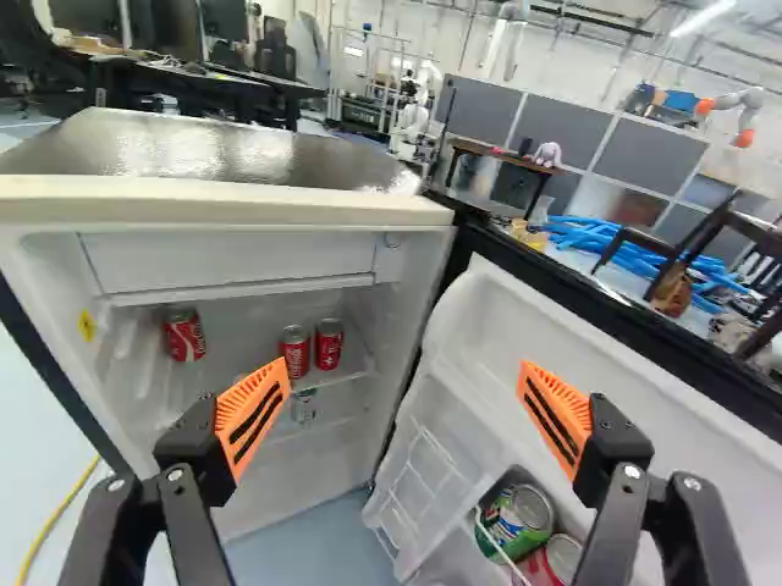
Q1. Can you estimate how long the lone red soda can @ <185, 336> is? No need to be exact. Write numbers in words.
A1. One hundred one millimetres

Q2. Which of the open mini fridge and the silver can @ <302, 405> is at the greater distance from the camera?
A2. The silver can

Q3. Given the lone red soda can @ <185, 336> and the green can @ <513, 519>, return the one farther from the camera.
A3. The lone red soda can

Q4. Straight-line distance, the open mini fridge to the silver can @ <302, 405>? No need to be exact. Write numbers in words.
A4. Five hundred seventeen millimetres

